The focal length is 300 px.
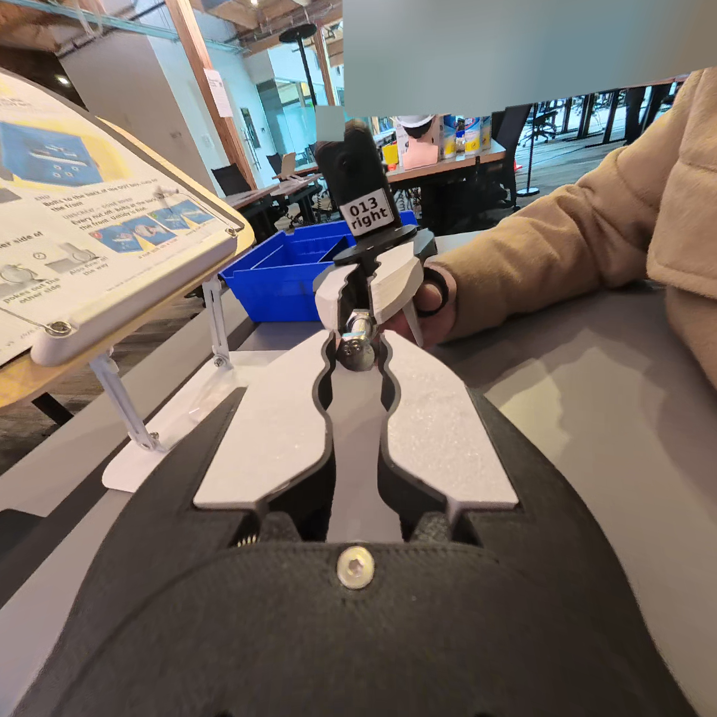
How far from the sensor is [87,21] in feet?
11.847

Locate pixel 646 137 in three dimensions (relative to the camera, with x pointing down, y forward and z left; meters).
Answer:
(-0.220, 0.299, -0.286)

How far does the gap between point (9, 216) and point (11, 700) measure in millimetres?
328

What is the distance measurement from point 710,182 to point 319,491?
32.7 centimetres

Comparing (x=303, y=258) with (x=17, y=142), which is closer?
(x=17, y=142)

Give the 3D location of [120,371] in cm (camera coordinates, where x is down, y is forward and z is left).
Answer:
(9.6, 217.6, 172.2)

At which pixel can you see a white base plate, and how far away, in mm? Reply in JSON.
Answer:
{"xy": [185, 407], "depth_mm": 384}

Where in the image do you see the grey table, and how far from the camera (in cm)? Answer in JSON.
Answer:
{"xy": [582, 427], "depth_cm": 25.2}

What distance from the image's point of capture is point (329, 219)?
4.244 meters

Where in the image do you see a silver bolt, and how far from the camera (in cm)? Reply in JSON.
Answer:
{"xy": [355, 356], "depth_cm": 12.6}

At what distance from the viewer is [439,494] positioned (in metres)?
0.064

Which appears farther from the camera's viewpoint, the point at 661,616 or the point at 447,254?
the point at 447,254

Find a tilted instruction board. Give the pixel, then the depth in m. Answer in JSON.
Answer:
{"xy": [96, 240], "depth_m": 0.254}

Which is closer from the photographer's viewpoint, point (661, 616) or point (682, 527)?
point (661, 616)

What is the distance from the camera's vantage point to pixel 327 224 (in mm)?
592

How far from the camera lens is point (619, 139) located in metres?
4.251

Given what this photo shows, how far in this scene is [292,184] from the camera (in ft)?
10.872

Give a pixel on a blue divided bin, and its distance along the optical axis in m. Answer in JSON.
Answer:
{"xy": [279, 290], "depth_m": 0.472}

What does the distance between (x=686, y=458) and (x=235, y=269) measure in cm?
57.7

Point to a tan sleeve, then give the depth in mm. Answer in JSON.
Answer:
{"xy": [562, 240], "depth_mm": 332}

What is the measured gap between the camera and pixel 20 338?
0.612ft

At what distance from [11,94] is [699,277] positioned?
2.051 feet

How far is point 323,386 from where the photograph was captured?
97 mm
